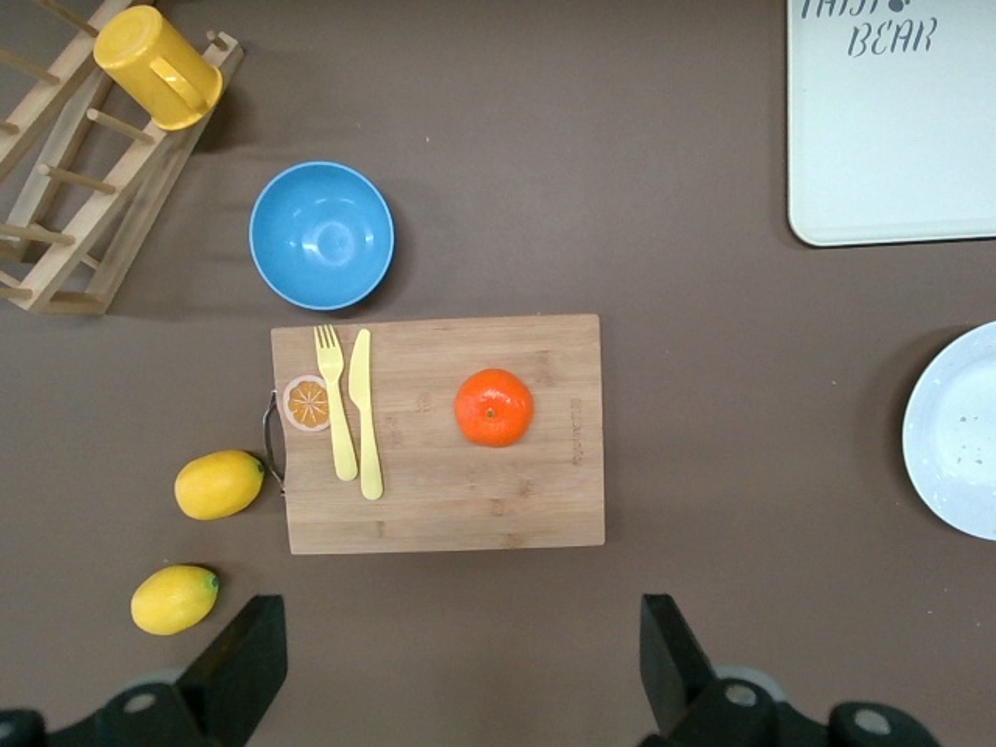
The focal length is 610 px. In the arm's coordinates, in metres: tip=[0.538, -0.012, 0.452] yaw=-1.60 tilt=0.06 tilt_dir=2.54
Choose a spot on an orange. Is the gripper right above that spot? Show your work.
Orange: pixel (492, 408)
Spot straight below the gripper: (506, 387)
Error right in the picture ≈ -0.012 m
Error up in the picture ≈ -0.018 m
Picture right, in the arm's axes = (cos(yaw), sin(yaw)) = (cos(-1.60), sin(-1.60)) = (-0.029, -1.000)
Picture up, in the arm's axes = (-sin(yaw), cos(yaw)) = (1.000, -0.029)
Move = error right × picture right + error up × picture up = -0.012 × (-0.029, -1.000) + (-0.018) × (1.000, -0.029) = (-0.018, 0.013) m
Target = tip + move = (0.538, -0.012) + (-0.018, 0.013) = (0.520, 0.001) m
Length of the move = √((-0.018)² + 0.013²) = 0.022 m
Lined up (within 0.02 m)? 0.022 ≥ 0.02, so no
